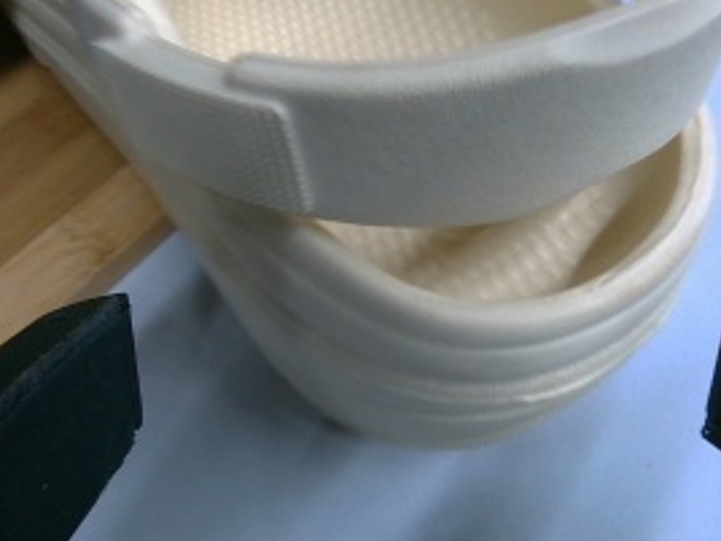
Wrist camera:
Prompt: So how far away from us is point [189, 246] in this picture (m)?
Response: approx. 0.16m

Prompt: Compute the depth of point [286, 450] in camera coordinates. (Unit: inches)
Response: approx. 5in

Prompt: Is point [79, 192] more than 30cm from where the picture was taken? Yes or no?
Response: no

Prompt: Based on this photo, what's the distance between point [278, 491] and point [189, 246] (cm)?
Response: approx. 7cm

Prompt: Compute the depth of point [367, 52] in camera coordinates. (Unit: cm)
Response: approx. 15cm

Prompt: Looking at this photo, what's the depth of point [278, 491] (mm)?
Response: approx. 133mm

